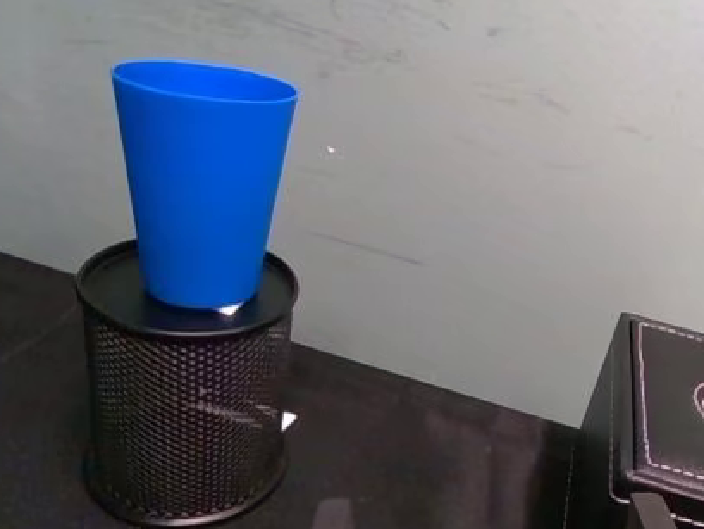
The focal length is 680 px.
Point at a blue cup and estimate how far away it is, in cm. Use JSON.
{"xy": [203, 126], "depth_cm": 21.8}
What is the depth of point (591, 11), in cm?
54.4
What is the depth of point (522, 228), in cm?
63.5
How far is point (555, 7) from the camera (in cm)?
55.0
